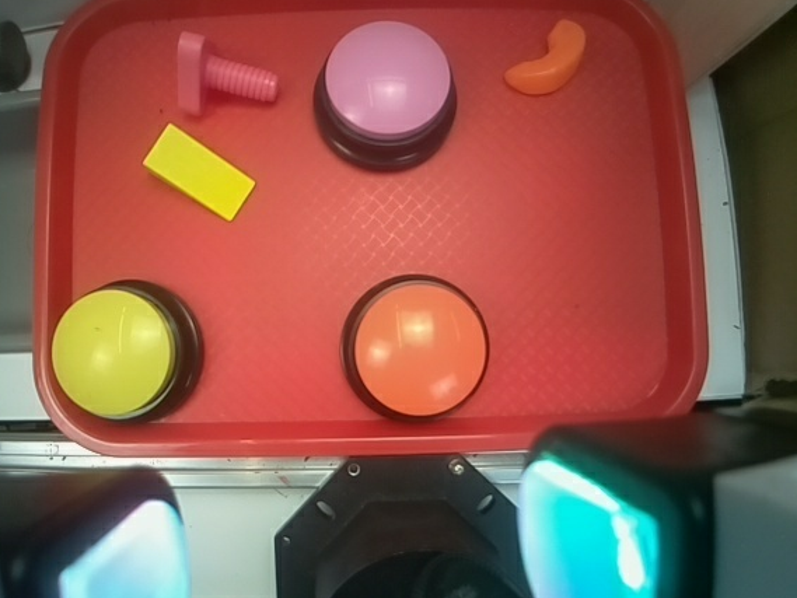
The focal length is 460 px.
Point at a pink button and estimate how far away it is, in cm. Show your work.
Location: (387, 87)
Edge pixels: (324, 81), (451, 81)
Span in pixels = 451 − 324 = 127 px
Physical span ≈ 7.1 cm
Distance from the camera = focal length × physical span / span in pixels = 460 × 7.1 / 127 = 25.7 cm
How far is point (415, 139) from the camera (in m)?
0.261
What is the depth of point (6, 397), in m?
0.296
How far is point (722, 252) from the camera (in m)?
0.293
